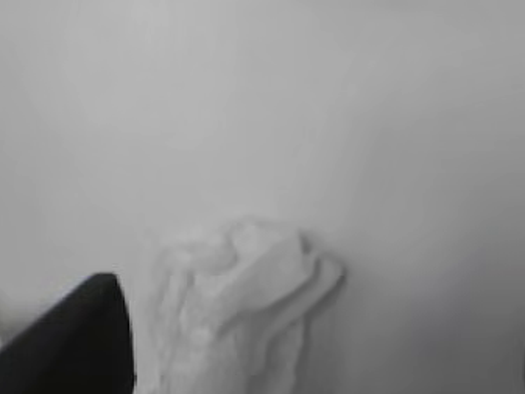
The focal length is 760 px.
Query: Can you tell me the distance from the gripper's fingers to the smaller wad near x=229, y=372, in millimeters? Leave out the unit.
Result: 70
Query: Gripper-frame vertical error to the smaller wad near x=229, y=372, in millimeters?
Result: down: 46
